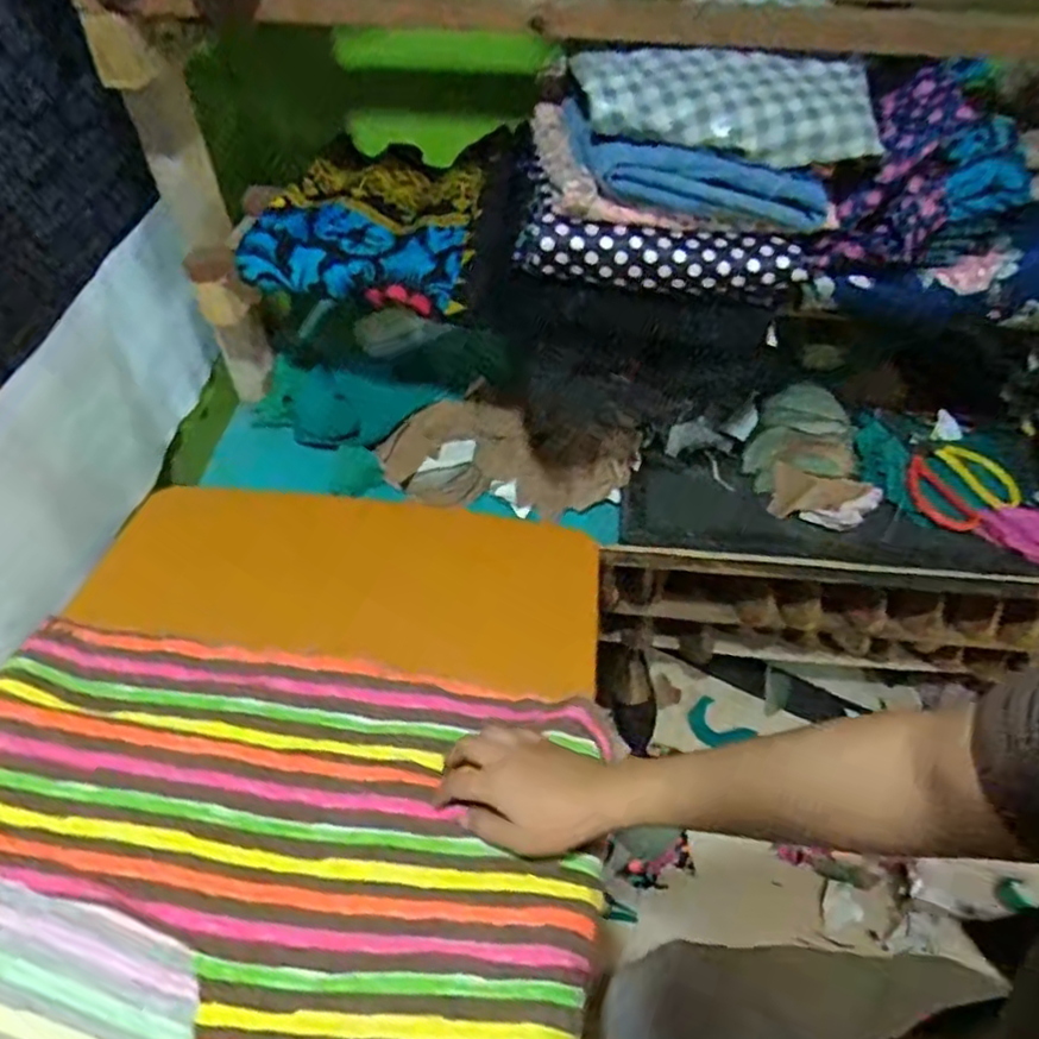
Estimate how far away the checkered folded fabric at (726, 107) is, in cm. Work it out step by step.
Opposite edges: (582, 92), (875, 117)
True span ≈ 23.3 cm
Apparent span = √((875 − 582)² + (117 − 92)²) = 294 px
Focal length ≈ 780 px
Distance from the camera = focal length × true span ÷ apparent span = 780 × 23.3 ÷ 294 = 61.8 cm
